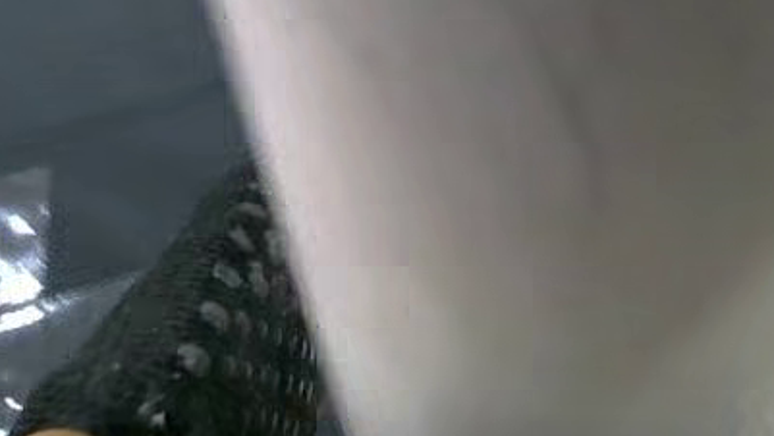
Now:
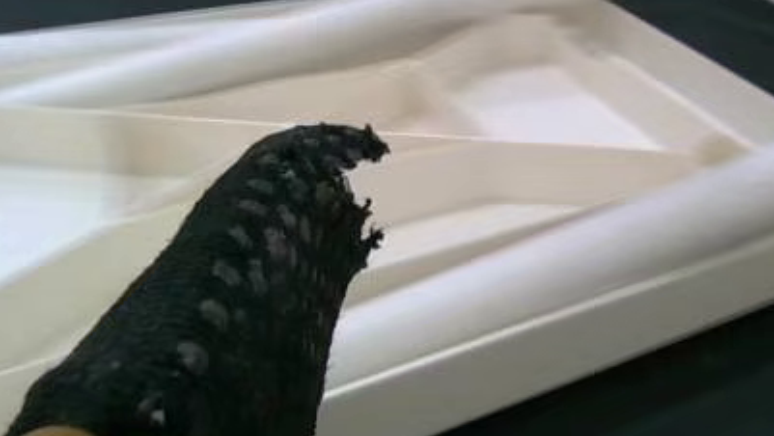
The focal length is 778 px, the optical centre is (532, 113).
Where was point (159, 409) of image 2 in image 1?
on the gripper
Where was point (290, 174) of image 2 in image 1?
on the gripper
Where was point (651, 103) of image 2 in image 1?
out of view
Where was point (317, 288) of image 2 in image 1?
on the gripper
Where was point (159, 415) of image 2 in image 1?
on the gripper
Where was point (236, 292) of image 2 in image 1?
on the gripper
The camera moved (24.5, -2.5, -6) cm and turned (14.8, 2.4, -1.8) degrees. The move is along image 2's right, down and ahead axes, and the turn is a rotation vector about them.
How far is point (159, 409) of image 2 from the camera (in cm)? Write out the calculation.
In image 1: it moves with the camera, so can't triangulate
Estimated depth ≈ 5.8 cm
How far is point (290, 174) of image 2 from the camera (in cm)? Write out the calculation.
In image 1: it moves with the camera, so can't triangulate
Estimated depth ≈ 8.2 cm
